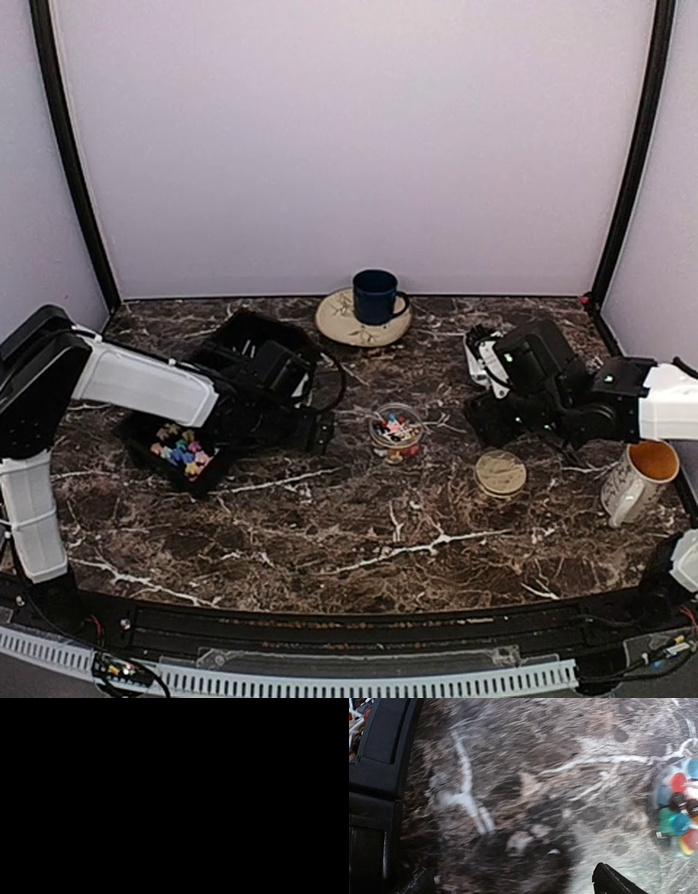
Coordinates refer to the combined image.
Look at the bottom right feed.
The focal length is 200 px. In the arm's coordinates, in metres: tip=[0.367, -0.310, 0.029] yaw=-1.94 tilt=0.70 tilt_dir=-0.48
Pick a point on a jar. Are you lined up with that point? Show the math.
Jar: at (678, 821)
Where the gripper would land if it went straight down: (512, 874)
Gap right in the image ≈ 0.109 m
Gap up in the image ≈ 0.023 m
Image right, in the arm's axes = (cos(yaw), sin(yaw)) = (cos(-1.94), sin(-1.94)) = (-0.361, -0.933)
Image up, in the arm's axes = (-sin(yaw), cos(yaw)) = (0.933, -0.361)
Move = gap right × image right + gap up × image up = 0.109 × (-0.361, -0.933) + 0.023 × (0.933, -0.361) = (-0.018, -0.110) m
Target = tip + move = (0.367, -0.310) + (-0.018, -0.110) = (0.349, -0.420) m
Length of the move = √((-0.018)² + (-0.110)²) = 0.111 m
Lined up (within 0.02 m)? 0.111 ≥ 0.02, so no
